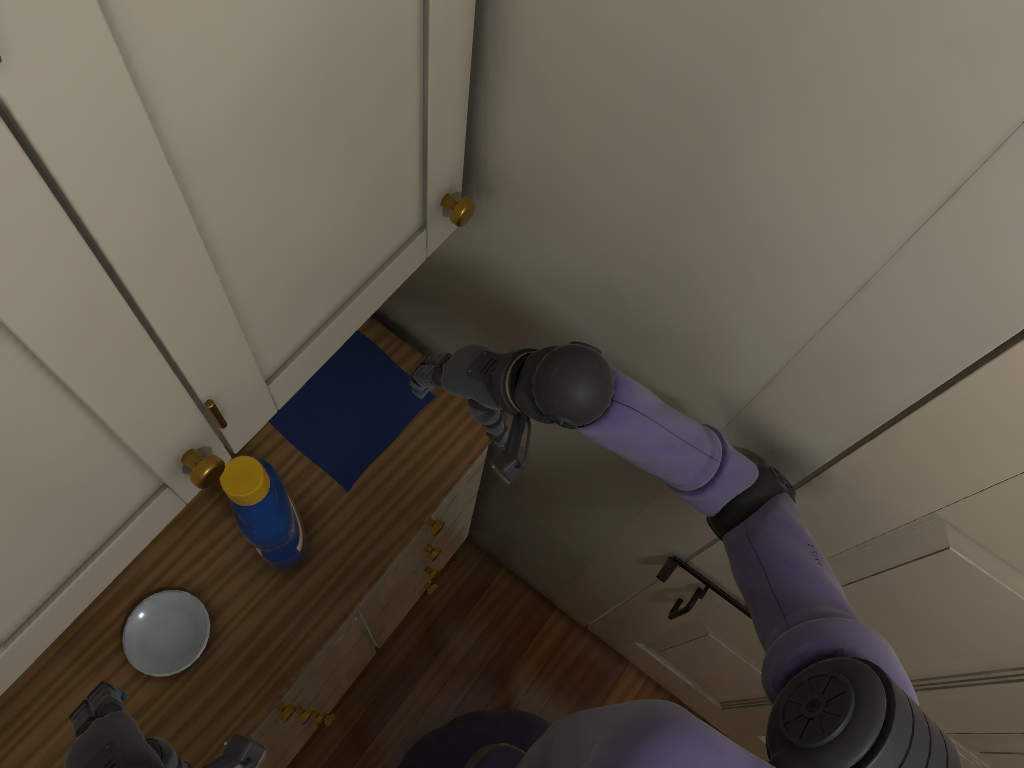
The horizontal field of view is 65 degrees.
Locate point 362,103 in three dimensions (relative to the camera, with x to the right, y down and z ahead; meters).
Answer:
(-0.110, -0.206, 0.588)

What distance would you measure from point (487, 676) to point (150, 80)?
180.8 cm

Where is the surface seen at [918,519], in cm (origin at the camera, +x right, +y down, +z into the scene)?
(40.9, 13.6, 80.5)

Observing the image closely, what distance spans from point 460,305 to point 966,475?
63.6 cm

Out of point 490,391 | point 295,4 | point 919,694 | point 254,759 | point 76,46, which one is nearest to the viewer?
point 76,46

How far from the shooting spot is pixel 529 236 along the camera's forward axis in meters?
0.856

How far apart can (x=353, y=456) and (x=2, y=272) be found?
81.3cm

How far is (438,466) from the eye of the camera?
119.9cm

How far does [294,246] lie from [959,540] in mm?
691

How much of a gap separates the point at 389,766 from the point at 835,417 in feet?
5.044

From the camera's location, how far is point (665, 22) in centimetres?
55.1

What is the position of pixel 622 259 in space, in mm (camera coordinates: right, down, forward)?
(108, -122, 784)

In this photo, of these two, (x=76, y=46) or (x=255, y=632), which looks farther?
(x=255, y=632)

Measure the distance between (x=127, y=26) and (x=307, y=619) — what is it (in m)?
0.873

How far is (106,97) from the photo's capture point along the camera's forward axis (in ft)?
1.255

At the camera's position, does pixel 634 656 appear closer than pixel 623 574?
No

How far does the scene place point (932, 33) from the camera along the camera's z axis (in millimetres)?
448

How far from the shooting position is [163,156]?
43.9 cm

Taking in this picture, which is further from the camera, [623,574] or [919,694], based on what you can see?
[623,574]

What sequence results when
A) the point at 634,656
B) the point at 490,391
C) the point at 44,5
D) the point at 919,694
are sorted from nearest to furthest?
the point at 44,5 → the point at 490,391 → the point at 919,694 → the point at 634,656

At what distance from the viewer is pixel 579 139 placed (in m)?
0.694

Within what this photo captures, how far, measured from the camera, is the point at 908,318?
611 millimetres

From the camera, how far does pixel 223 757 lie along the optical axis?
603 millimetres
